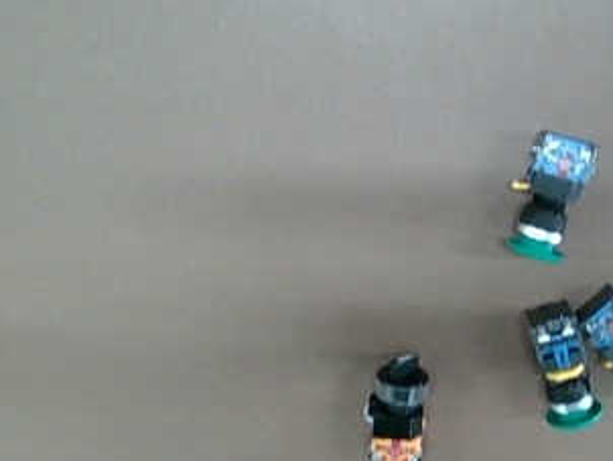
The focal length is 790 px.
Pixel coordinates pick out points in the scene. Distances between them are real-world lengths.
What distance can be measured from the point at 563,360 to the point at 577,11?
0.721ft

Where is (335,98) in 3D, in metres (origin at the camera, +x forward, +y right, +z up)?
(0.500, 0.020, 0.083)

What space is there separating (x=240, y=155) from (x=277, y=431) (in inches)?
7.57

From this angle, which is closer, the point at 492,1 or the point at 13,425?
the point at 492,1

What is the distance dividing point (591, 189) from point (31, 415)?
0.410 metres

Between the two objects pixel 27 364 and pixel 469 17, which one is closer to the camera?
pixel 469 17

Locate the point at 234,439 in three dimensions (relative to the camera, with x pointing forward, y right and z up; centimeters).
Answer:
(56.1, -4.8, -14.5)

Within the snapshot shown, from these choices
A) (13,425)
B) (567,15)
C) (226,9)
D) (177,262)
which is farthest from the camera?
(13,425)

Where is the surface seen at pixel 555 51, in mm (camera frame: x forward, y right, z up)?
(473, 155, 112)

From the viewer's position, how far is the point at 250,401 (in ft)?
1.814

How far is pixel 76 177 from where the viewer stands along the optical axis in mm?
535

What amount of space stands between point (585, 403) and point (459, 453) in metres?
0.099

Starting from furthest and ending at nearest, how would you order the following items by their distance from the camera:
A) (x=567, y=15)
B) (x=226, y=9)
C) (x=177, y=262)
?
(x=177, y=262)
(x=226, y=9)
(x=567, y=15)

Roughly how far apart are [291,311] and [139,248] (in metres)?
0.107

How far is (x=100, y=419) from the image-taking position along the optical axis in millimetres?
571

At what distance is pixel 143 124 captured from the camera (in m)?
0.521

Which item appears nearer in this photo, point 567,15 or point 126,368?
point 567,15

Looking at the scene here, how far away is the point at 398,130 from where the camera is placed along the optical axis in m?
0.498

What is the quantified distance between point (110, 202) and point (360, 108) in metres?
0.173

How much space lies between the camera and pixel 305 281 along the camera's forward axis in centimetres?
52.8

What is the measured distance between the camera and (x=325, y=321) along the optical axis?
533 mm

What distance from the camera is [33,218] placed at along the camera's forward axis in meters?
0.545

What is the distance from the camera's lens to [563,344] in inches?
18.91
